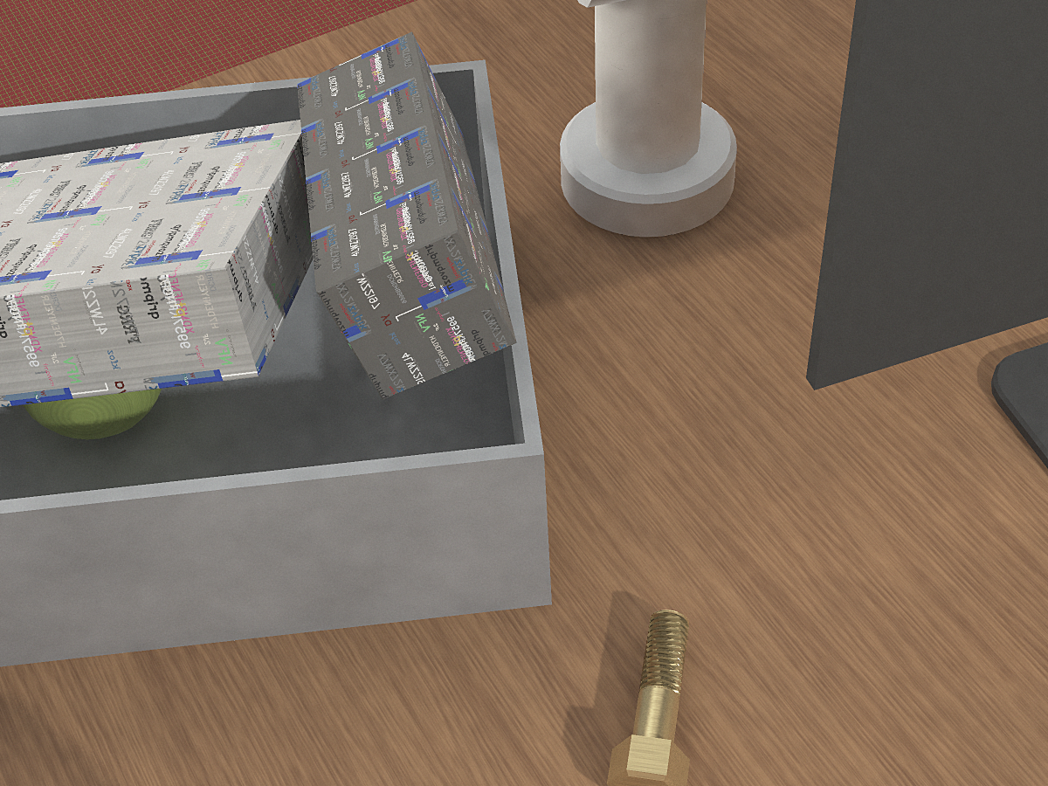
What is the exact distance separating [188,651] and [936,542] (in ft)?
1.27

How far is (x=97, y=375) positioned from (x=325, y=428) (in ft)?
0.58

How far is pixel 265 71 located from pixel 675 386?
0.41 meters

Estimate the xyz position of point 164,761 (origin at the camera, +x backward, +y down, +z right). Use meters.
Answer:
(-0.759, 0.176, -0.172)

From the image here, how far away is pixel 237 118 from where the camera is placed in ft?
3.03

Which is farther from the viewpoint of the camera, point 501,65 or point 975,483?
point 501,65

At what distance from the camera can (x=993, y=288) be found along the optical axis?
27.45 inches

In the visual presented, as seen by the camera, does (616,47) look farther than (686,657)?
Yes

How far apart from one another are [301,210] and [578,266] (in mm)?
209

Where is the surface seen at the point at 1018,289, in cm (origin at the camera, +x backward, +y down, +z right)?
(-70.4, -4.6, 22.0)

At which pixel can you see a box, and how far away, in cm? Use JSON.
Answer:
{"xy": [398, 220], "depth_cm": 72.4}

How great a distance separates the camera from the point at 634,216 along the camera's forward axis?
3.192 feet

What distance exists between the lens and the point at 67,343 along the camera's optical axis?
732 mm

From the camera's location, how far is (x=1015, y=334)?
0.92 meters

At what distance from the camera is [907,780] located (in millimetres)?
735

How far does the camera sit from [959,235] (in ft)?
2.17

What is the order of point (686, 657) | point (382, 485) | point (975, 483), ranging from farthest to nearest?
point (975, 483), point (686, 657), point (382, 485)

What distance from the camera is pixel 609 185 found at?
971 mm
